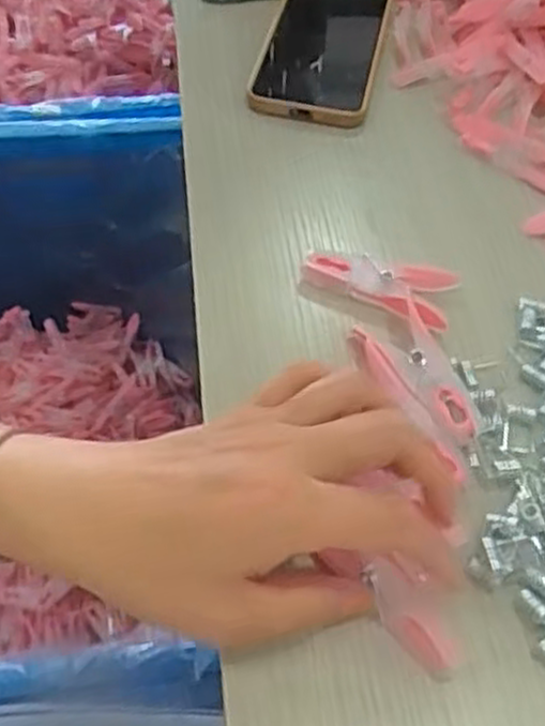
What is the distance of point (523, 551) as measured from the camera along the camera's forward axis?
0.342 meters

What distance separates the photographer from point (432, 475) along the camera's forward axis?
312mm

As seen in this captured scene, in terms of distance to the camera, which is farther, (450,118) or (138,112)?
(138,112)

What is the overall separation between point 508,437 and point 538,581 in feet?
0.232

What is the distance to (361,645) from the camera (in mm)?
323

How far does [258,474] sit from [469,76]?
347mm

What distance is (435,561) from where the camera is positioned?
1.004 feet

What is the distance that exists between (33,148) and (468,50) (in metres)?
0.641

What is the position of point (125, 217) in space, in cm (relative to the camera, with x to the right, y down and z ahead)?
(-19.0, -19.0, 107.2)

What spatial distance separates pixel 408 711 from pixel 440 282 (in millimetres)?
207

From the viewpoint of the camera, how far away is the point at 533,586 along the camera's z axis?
33.2 cm

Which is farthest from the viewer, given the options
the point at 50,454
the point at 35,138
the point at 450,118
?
the point at 35,138

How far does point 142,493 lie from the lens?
29.4 centimetres

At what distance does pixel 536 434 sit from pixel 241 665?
165 millimetres

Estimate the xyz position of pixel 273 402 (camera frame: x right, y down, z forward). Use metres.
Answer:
(0.000, 0.014, 0.326)

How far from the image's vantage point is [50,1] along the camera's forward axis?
110.3cm

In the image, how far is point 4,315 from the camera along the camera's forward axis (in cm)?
114.3

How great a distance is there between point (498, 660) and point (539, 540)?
0.165ft

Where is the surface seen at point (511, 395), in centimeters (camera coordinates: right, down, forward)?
(11.2, 1.4, 39.6)

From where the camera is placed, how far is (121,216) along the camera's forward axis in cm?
107.1

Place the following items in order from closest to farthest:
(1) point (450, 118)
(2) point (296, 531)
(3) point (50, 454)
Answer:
(2) point (296, 531) → (3) point (50, 454) → (1) point (450, 118)

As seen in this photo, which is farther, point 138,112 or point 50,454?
point 138,112

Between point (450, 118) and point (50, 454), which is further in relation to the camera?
point (450, 118)
